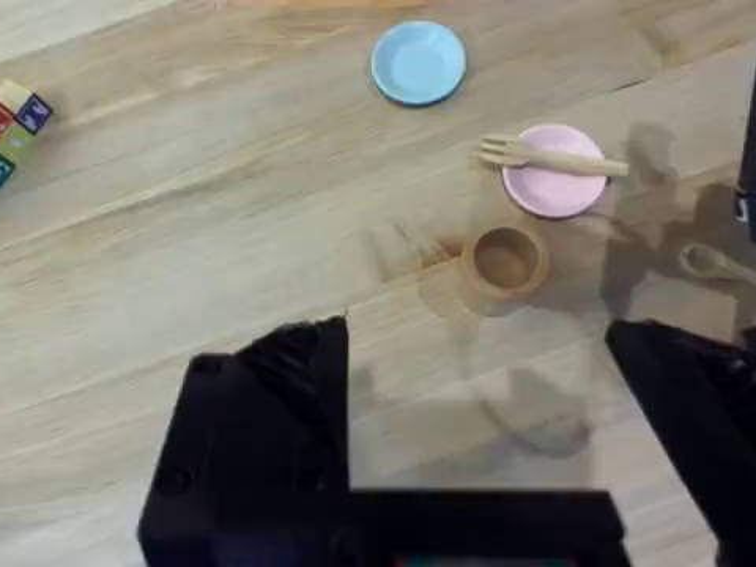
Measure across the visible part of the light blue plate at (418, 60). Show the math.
True span ≈ 7.8 cm
Edge pixels: (372, 63), (465, 63)
Apparent span = 465 - 372 = 93 px
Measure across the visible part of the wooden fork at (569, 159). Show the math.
True span ≈ 11.2 cm
Edge pixels: (480, 147), (626, 168)
Apparent span = √((626 - 480)² + (168 - 147)²) = 148 px
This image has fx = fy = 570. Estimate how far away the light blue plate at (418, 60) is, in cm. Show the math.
Distance from the camera = focal length × true span / apparent span = 570 × 7.8 / 93 = 47.8 cm
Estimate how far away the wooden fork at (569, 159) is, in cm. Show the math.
Distance from the camera = focal length × true span / apparent span = 570 × 11.2 / 148 = 43.1 cm
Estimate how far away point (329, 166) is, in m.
0.481
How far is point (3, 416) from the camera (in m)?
0.451
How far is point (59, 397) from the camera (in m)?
0.452
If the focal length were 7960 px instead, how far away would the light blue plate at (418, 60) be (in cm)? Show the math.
Distance from the camera = focal length × true span / apparent span = 7960 × 7.8 / 93 = 667.6 cm
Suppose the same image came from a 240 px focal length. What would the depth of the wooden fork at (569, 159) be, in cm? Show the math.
Distance from the camera = focal length × true span / apparent span = 240 × 11.2 / 148 = 18.2 cm
